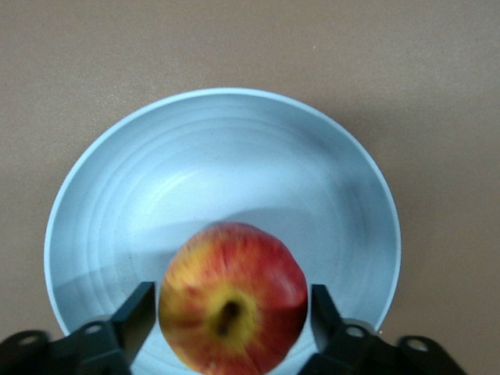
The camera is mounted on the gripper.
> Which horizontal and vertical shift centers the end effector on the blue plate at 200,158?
Left by 2.0 cm, up by 8.0 cm.
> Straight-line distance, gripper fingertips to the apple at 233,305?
Around 3.5 cm.
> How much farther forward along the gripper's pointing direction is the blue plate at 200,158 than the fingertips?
Around 1.8 cm.
